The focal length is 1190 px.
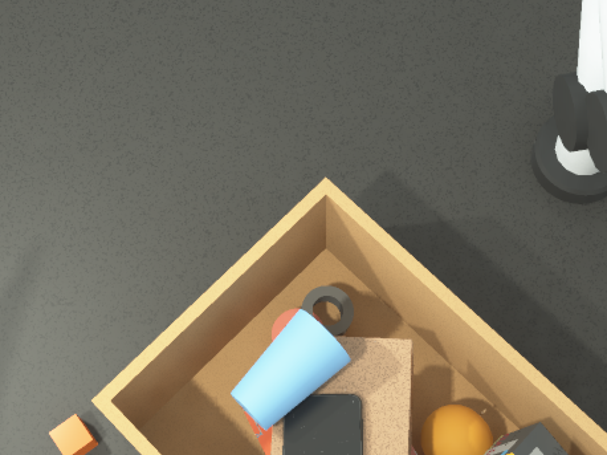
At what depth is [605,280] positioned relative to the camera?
4.157 ft

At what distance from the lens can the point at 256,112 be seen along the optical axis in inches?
52.65

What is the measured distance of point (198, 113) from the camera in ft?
4.390

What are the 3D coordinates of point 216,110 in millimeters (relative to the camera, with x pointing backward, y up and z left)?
(-1339, 132, 98)

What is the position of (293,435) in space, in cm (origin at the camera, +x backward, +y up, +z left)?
(-109.1, -19.0, 0.9)

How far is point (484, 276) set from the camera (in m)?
1.271

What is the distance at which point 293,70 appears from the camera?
135.3 centimetres

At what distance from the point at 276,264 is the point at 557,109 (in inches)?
12.73

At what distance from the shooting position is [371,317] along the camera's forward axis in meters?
1.255

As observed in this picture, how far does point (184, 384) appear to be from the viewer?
4.039ft

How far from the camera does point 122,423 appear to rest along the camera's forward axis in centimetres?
105.6

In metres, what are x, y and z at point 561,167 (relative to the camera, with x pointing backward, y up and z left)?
(-1.272, 0.064, -0.276)

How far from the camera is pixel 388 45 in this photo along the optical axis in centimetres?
136.2
